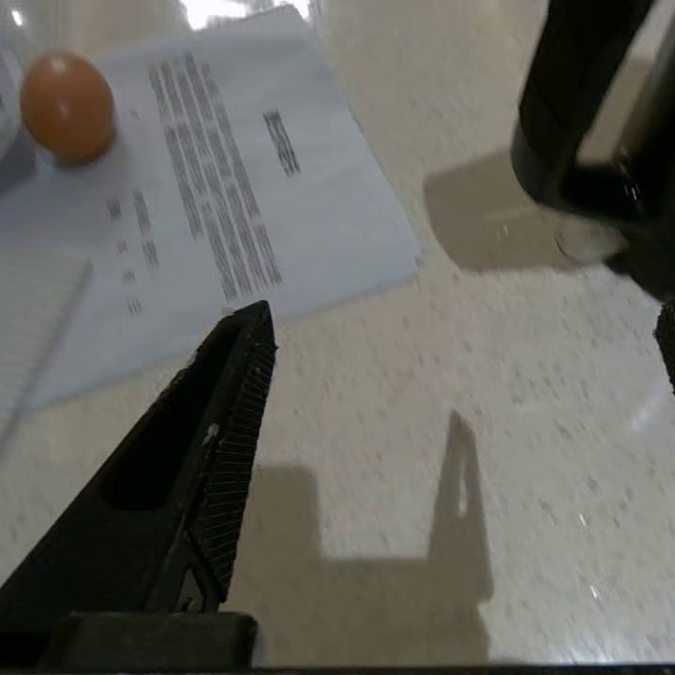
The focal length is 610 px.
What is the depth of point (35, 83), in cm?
29.6
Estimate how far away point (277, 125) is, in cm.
33.5
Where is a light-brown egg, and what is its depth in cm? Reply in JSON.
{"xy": [68, 111], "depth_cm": 30.1}
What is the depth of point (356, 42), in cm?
36.2
